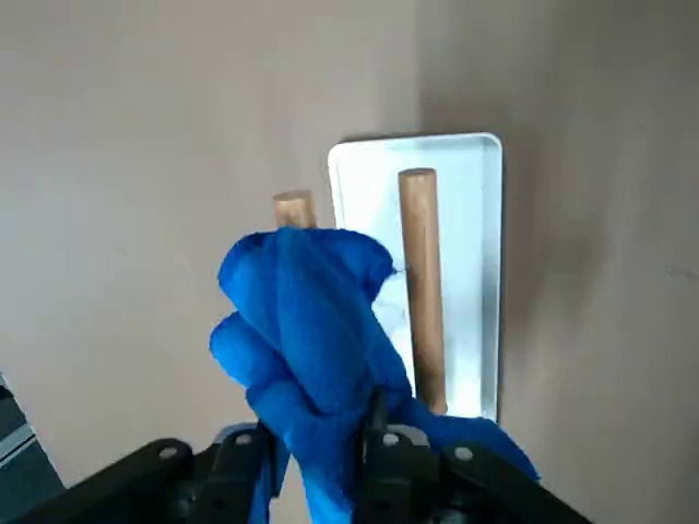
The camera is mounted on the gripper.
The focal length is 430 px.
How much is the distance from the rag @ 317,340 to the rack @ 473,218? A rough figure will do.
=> around 0.17 meters
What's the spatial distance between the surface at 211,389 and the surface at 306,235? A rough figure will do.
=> around 0.35 meters
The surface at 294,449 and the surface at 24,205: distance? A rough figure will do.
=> around 0.44 meters
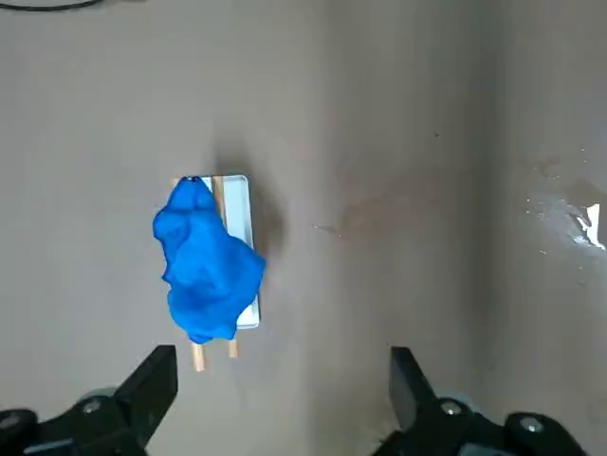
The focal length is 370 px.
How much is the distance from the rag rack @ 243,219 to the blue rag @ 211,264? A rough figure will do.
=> around 0.16 meters
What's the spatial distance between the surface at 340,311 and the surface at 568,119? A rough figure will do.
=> around 0.46 meters
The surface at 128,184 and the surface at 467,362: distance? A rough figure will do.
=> around 0.62 meters
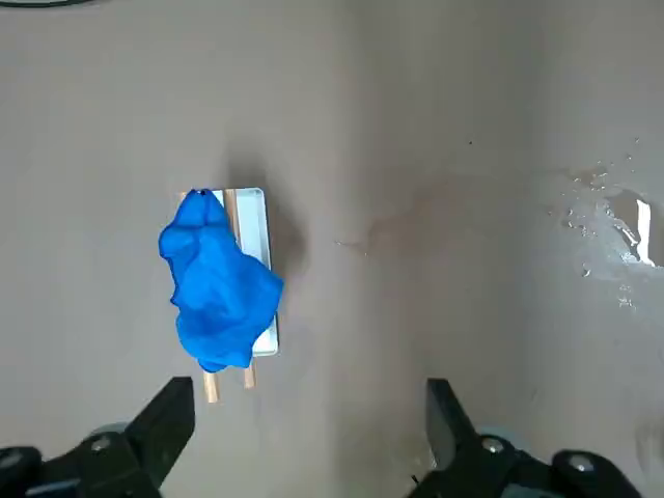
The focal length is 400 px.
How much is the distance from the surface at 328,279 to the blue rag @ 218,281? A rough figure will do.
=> around 0.20 meters
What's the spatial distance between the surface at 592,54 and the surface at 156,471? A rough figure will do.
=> around 0.68 meters
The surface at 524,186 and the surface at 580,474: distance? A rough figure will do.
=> around 0.55 meters
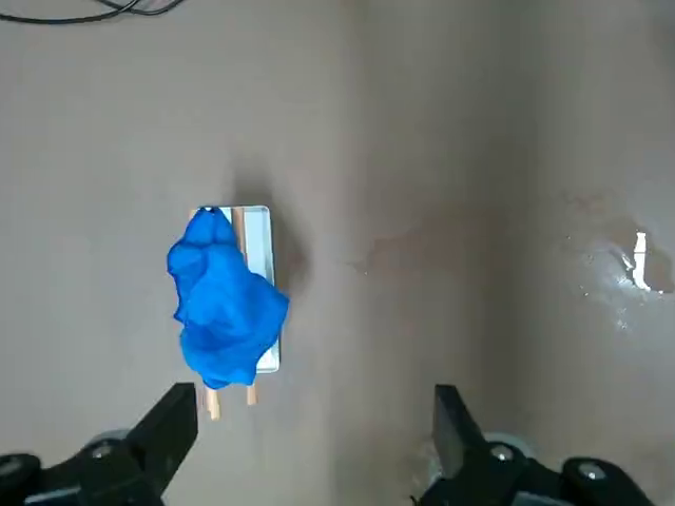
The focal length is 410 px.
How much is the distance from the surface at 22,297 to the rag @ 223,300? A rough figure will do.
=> around 0.35 meters
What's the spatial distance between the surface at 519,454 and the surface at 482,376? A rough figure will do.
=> around 0.57 meters
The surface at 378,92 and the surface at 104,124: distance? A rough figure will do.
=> around 0.37 meters
